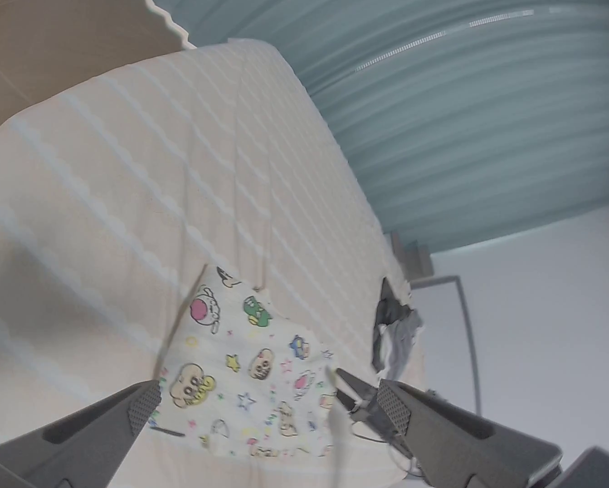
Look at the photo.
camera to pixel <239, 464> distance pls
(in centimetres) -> 22.8 centimetres
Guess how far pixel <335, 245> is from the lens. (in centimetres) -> 74.1 centimetres
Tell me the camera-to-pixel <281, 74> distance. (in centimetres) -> 84.8 centimetres
